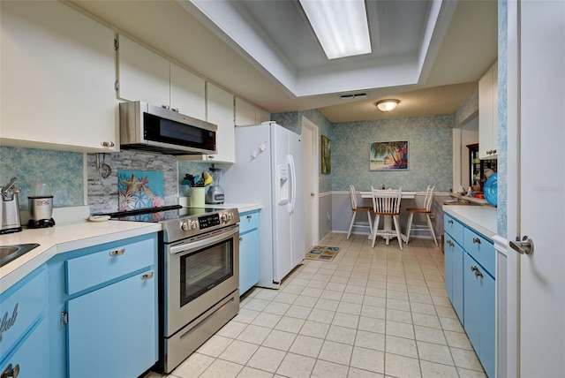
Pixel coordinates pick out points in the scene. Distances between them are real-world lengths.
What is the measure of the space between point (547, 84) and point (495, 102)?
5.97 ft

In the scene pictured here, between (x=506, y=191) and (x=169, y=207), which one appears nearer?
(x=506, y=191)

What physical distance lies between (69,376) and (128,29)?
1855mm

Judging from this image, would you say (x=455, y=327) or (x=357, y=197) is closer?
(x=455, y=327)

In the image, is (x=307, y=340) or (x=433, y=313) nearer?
(x=307, y=340)

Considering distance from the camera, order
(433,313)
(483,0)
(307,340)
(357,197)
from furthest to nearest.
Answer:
(357,197), (433,313), (307,340), (483,0)

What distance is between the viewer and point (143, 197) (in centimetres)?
216

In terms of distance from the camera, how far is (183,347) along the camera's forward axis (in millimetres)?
1678

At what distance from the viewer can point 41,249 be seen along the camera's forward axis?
39.2 inches

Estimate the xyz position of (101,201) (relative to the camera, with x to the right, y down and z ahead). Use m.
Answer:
(-1.22, 0.09, 1.85)

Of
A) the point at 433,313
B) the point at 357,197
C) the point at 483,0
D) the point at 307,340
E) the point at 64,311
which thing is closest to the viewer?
the point at 64,311

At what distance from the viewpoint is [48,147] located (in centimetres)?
150

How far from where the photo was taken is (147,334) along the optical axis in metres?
1.51

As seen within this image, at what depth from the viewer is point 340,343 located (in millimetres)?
1865

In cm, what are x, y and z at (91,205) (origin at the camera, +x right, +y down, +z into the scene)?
(-124, 11, 179)

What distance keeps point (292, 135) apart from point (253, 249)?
136 centimetres

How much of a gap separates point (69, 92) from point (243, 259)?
173 centimetres

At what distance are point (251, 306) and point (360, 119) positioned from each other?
14.1 ft

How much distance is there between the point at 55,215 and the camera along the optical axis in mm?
1564

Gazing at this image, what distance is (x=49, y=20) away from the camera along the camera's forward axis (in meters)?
1.34

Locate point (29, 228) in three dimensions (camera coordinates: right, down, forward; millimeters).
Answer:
(-1286, 200, 1397)

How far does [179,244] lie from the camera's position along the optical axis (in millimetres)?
1653

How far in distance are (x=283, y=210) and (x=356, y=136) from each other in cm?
333
